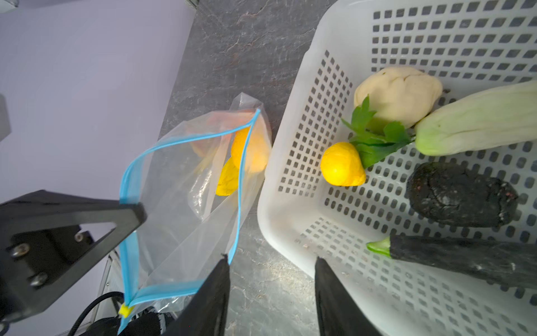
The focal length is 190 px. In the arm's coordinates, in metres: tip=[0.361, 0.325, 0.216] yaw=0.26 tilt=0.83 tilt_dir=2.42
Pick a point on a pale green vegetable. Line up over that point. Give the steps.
Pale green vegetable: at (491, 119)
Where the gripper would land: (342, 227)
Offset right in the picture ≈ 0.143 m
Offset up in the picture ≈ 0.098 m
Picture right, in the arm's axes = (cos(yaw), sin(yaw)) = (cos(0.26), sin(0.26)) = (0.966, 0.257)
Picture up, in the arm's axes = (-sin(yaw), cos(yaw)) = (-0.257, 0.966)
Move = offset right × picture right + offset up × picture up = 0.143 × (0.966, 0.257) + 0.098 × (-0.257, 0.966) = (0.113, 0.131) m
New position = tip + move = (0.361, 0.325) + (0.113, 0.131) = (0.474, 0.456) m
Distance to move = √(0.113² + 0.131²) = 0.173 m
Lined up before moving (within 0.02 m)? 0.173 ≥ 0.02, so no
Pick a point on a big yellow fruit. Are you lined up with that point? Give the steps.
Big yellow fruit: at (342, 168)
Where the gripper would land: (342, 227)
Offset right in the picture ≈ 0.013 m
Offset up in the picture ≈ 0.067 m
Picture right, in the arm's axes = (cos(yaw), sin(yaw)) = (cos(0.26), sin(0.26)) = (0.966, 0.257)
Picture up, in the arm's axes = (-sin(yaw), cos(yaw)) = (-0.257, 0.966)
Move = offset right × picture right + offset up × picture up = 0.013 × (0.966, 0.257) + 0.067 × (-0.257, 0.966) = (-0.005, 0.068) m
New position = tip + move = (0.361, 0.325) + (-0.005, 0.068) = (0.356, 0.393) m
Distance to move = √((-0.005)² + 0.068²) = 0.068 m
Lined up (within 0.02 m)? 0.068 ≥ 0.02, so no
